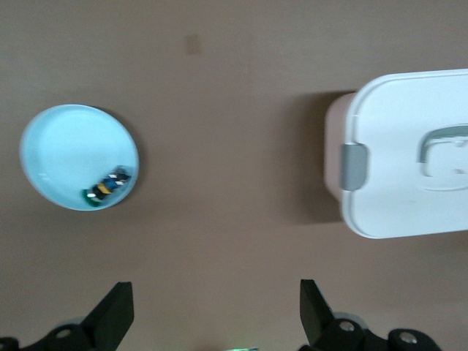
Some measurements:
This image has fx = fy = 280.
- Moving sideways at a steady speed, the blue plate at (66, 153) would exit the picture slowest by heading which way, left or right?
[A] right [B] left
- [A] right
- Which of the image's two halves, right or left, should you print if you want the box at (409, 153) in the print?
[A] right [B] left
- [A] right
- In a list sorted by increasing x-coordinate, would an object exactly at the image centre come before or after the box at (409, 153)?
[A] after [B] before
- [B] before
